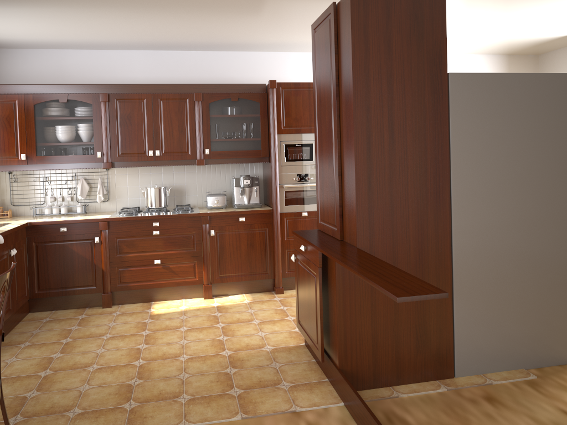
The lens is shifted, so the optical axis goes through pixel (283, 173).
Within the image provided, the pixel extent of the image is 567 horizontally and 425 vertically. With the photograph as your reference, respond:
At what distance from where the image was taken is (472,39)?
196 inches

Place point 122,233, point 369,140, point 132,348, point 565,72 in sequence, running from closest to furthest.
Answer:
point 369,140 < point 132,348 < point 122,233 < point 565,72

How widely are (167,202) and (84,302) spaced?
1.16 meters

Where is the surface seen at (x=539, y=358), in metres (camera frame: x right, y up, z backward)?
(1.53, -1.11, -2.93)

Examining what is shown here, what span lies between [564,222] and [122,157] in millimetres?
3590

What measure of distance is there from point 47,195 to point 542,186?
433 cm

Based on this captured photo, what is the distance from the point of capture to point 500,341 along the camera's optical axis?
287 cm

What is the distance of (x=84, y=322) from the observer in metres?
4.01

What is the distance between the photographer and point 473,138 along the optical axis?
2804mm

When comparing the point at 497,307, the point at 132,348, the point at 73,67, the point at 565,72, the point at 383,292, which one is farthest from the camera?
the point at 565,72

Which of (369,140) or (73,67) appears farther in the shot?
(73,67)

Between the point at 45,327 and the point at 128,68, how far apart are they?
2.56m

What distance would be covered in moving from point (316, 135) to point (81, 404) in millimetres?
2111

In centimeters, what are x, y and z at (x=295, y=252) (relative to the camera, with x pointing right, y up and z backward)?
(8, -53, -331)

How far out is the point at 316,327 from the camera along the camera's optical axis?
285 centimetres

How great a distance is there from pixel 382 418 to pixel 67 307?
312 cm

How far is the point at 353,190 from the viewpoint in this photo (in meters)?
2.70

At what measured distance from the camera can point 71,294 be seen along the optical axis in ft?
14.3

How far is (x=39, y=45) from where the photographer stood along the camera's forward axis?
467 centimetres

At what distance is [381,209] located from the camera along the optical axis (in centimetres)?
270

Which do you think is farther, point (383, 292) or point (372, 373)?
point (372, 373)

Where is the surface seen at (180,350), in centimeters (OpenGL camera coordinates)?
(-71, -122, -336)

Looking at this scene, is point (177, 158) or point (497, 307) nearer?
point (497, 307)
